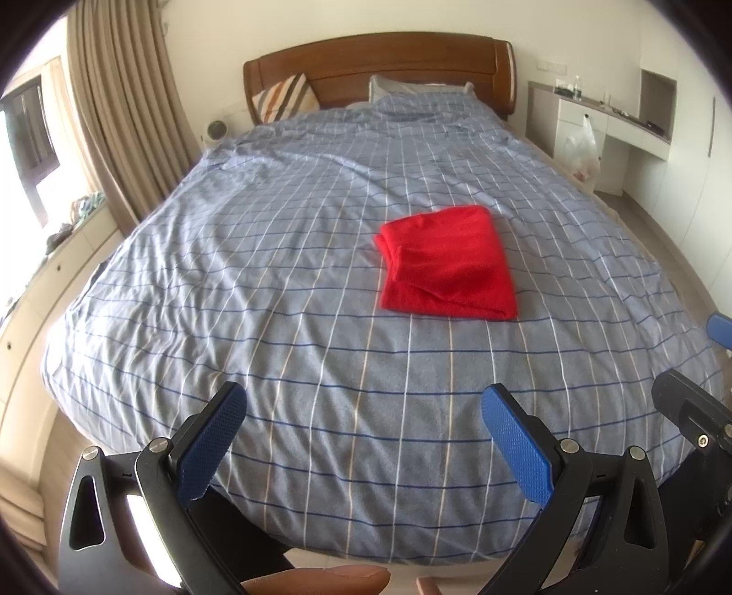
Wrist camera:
**So which is further, the surface at (540, 372) or the surface at (332, 271)?**
It's the surface at (332, 271).

**Please report the distance between the lens and the blue checked bed cover at pixel (274, 284).**
About 43.9 centimetres.

**distance from camera to the red garment?**
About 36.4 centimetres from the camera.

